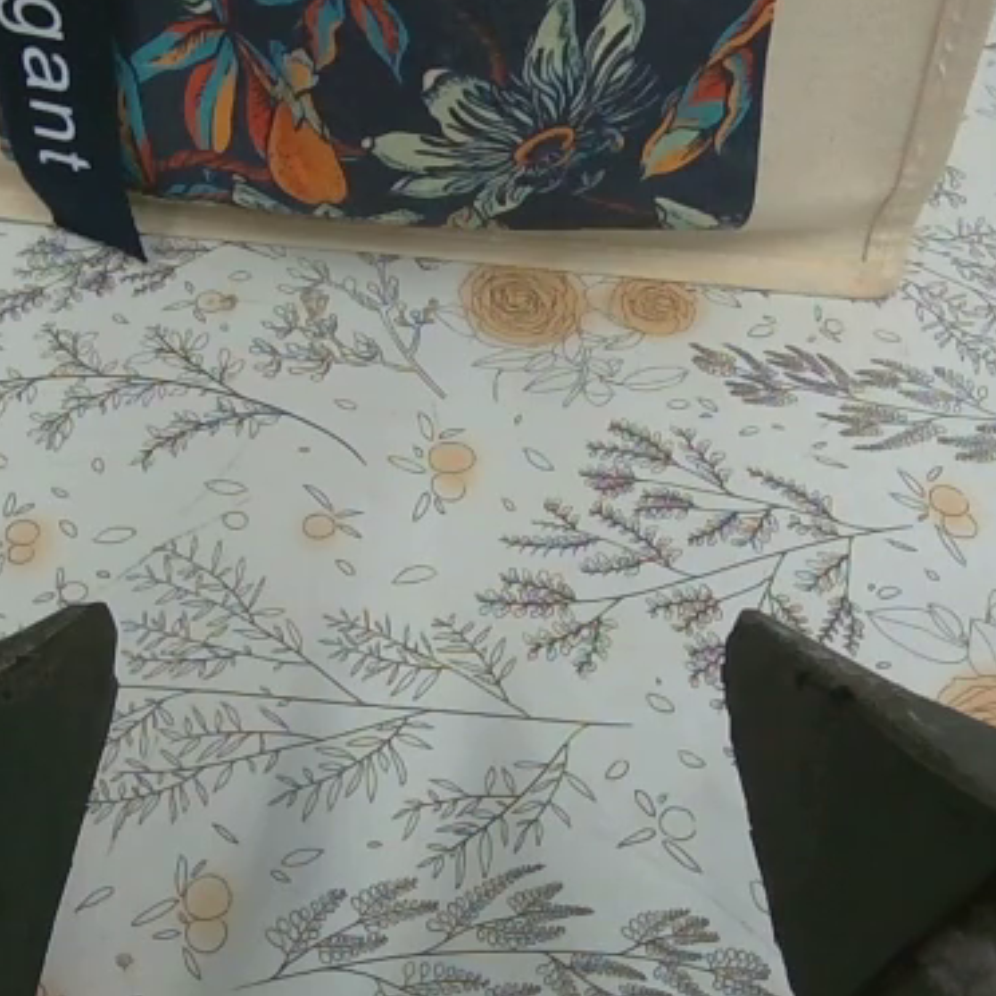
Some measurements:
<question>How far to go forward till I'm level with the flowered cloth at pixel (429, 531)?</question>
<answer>3.7 inches.</answer>
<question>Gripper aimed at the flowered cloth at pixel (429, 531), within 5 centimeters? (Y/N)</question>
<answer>N.</answer>
